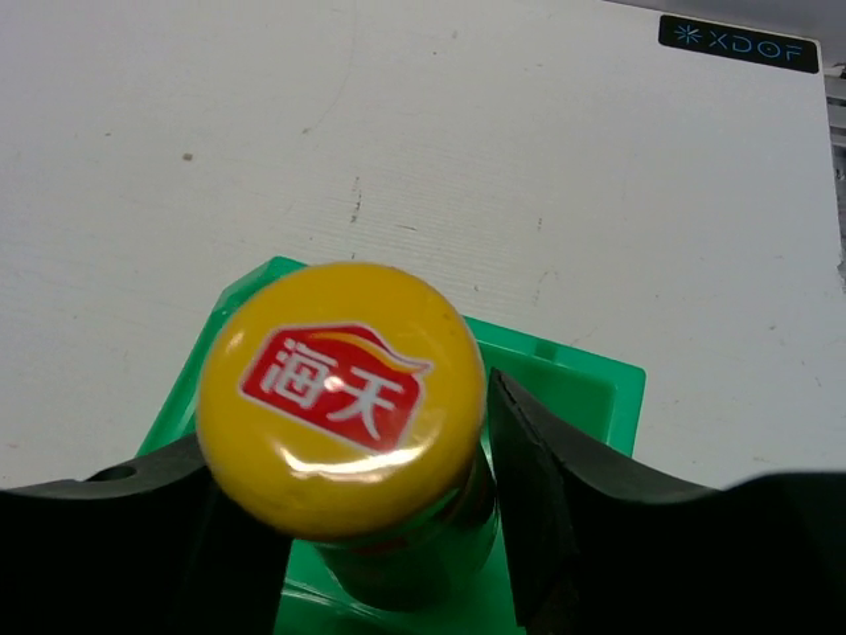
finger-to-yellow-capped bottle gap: 8 centimeters.
